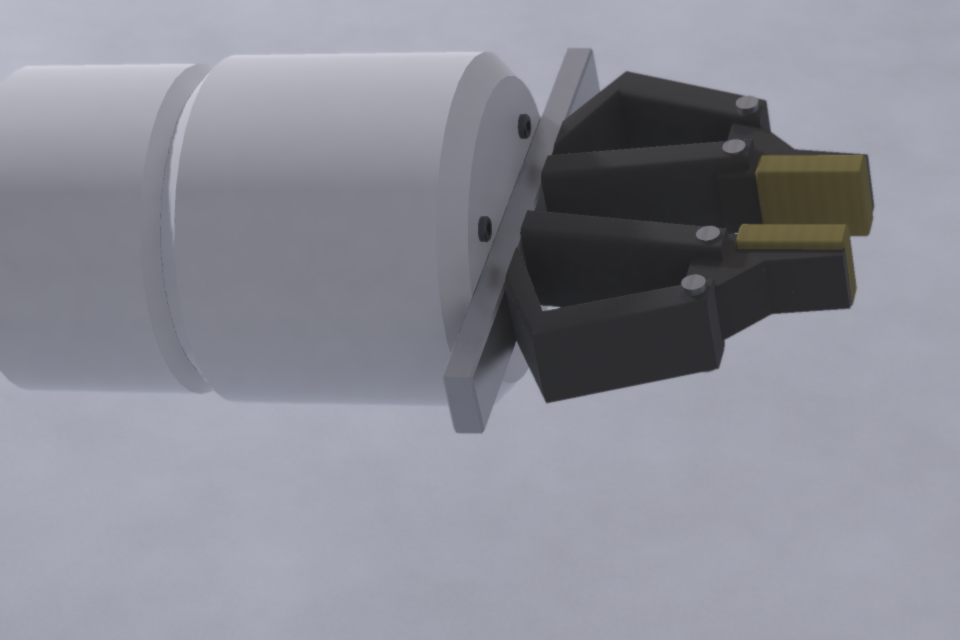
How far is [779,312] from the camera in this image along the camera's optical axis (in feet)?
2.005

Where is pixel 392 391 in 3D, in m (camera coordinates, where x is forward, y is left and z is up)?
(0.629, 0.017, -0.014)

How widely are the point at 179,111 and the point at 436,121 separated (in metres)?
0.056

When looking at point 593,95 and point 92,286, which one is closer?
point 92,286

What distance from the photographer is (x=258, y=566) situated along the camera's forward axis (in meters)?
0.820

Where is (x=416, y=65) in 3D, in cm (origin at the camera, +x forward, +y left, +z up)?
(62.7, 1.2, 4.9)

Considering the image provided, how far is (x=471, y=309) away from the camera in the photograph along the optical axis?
1.993 ft

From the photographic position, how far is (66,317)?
0.635 meters

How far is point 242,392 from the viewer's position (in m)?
0.640

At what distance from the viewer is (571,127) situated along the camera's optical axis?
2.123 ft

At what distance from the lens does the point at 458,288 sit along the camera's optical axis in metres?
0.609

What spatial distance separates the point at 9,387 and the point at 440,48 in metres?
0.228

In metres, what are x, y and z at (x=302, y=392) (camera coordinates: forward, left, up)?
(0.636, 0.035, -0.014)

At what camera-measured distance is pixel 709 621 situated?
805 mm

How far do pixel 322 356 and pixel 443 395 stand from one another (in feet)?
0.082

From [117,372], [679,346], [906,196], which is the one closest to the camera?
[679,346]

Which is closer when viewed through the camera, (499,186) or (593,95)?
(499,186)

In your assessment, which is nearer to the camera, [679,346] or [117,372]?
[679,346]

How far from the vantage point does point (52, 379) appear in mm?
652

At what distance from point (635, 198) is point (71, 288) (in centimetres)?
11.2

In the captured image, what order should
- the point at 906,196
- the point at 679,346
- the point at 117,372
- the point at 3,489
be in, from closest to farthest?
1. the point at 679,346
2. the point at 117,372
3. the point at 3,489
4. the point at 906,196

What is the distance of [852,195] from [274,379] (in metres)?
0.118

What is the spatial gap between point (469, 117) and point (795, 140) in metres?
0.402
